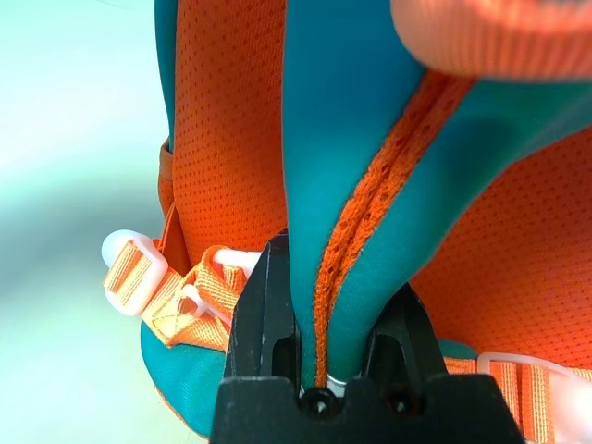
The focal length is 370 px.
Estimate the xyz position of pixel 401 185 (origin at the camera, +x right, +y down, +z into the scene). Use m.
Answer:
(0.019, -0.006, 0.061)

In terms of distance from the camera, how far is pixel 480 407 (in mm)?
60

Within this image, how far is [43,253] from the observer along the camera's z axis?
0.242m

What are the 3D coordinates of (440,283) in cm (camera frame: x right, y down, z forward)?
(5.0, 2.0, 12.0)

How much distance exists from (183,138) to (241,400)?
0.097 m

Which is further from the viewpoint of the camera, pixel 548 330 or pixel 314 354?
pixel 548 330

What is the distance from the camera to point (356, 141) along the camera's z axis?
0.060m

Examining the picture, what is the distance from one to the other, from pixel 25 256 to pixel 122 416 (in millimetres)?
135

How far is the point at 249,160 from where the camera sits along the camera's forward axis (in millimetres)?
124

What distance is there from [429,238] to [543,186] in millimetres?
54

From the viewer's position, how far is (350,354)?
0.276 ft

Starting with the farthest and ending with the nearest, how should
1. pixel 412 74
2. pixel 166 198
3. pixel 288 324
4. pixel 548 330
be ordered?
pixel 166 198, pixel 548 330, pixel 288 324, pixel 412 74

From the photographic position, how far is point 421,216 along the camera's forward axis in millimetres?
63

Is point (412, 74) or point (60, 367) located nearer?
point (412, 74)

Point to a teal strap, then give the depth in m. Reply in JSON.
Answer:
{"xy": [370, 184], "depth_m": 0.062}

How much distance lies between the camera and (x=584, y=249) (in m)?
0.102

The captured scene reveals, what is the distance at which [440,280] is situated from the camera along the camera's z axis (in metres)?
0.119

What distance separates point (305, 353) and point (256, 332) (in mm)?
14
